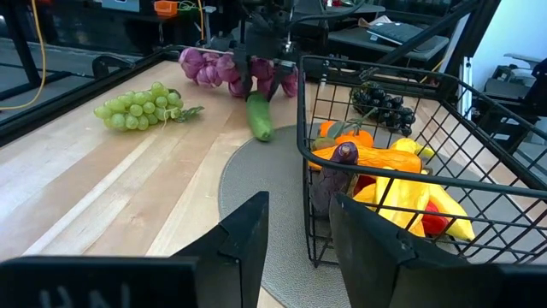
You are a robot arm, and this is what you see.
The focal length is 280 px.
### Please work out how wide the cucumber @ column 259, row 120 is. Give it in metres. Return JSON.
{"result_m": 0.038}

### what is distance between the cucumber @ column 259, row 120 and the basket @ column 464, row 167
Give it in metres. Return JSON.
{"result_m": 0.309}

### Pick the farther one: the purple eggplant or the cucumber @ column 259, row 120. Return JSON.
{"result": "cucumber"}

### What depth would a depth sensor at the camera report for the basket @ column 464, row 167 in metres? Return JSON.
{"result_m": 0.395}

